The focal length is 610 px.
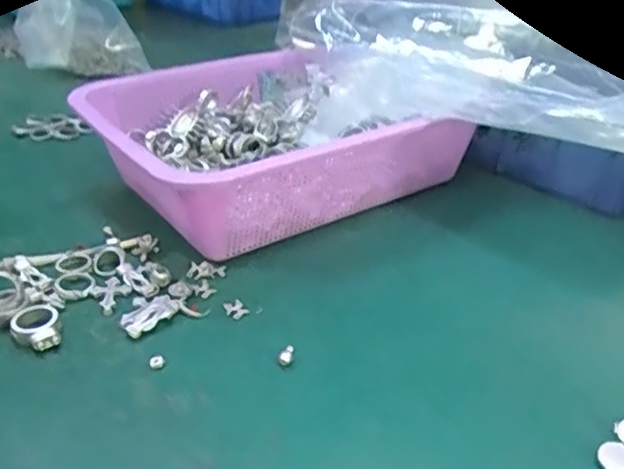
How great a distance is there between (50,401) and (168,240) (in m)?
0.15

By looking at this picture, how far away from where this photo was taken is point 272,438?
297 millimetres

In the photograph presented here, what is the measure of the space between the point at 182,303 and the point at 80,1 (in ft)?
1.93

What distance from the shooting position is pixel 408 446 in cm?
29.5

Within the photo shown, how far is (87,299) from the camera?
0.39m

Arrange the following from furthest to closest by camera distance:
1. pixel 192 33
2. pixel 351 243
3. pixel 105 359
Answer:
pixel 192 33 > pixel 351 243 > pixel 105 359

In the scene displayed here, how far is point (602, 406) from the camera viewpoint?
12.33 inches

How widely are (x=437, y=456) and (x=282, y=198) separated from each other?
19.7 cm

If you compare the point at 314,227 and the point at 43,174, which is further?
the point at 43,174

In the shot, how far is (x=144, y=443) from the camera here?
0.951 feet

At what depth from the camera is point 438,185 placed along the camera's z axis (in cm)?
52.3

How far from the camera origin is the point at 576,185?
498mm

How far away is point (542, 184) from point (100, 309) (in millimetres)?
368

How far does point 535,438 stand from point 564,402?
0.03 meters

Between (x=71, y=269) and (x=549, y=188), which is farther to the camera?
(x=549, y=188)

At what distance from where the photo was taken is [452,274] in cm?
41.1

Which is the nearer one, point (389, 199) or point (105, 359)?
point (105, 359)

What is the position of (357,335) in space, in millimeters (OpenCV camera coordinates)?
(27, 60, 363)

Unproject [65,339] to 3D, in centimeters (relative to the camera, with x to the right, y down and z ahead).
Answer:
(-14.2, 6.0, 35.2)

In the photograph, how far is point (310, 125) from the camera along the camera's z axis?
53.5cm

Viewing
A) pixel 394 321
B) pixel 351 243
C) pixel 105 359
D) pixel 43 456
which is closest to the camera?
pixel 43 456

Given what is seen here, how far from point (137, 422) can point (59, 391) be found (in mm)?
47

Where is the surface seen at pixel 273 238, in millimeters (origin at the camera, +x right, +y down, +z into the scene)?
(-27, 3, 436)
